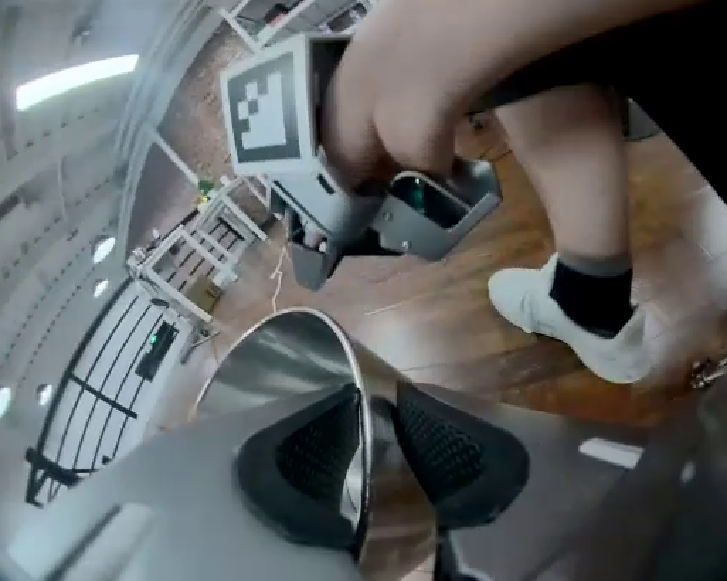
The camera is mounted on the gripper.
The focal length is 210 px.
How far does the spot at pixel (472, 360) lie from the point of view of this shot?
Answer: about 321 mm
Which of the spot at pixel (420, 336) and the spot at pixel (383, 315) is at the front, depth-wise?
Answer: the spot at pixel (420, 336)
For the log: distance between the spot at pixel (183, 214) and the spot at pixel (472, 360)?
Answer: about 4606 mm
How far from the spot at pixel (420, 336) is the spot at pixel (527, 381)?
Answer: about 212 mm
